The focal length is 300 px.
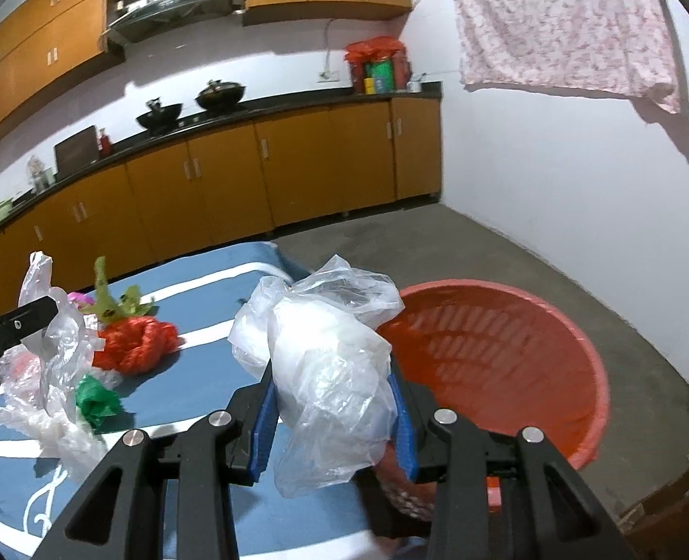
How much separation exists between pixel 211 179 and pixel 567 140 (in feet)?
5.715

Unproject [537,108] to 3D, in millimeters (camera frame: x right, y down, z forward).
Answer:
(878, -773, 976)

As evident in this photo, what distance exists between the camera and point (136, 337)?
26.2 cm

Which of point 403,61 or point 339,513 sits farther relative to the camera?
point 403,61

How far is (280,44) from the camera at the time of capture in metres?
1.576

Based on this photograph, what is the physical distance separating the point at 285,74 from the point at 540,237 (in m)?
1.893

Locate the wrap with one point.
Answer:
[62, 338]

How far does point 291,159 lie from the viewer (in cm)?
153.9

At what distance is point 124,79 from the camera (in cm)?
127.6

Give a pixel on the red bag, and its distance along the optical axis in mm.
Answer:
[139, 338], 264 mm

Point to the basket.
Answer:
(590,363)

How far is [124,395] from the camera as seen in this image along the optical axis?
238 millimetres

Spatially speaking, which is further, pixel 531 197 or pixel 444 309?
pixel 531 197

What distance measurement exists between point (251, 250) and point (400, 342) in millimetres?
298

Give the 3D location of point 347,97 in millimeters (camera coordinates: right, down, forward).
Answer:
(27, -1019, 1455)

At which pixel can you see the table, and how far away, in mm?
[217,271], 445 mm

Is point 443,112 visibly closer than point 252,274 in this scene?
No

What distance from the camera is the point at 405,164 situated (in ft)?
5.799

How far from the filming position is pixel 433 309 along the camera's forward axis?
1.218 ft

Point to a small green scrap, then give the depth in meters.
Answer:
[97,401], 0.196 meters

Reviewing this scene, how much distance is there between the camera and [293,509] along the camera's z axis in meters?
0.155

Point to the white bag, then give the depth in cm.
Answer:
[324, 358], 9.5 cm

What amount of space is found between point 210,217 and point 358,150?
0.928m
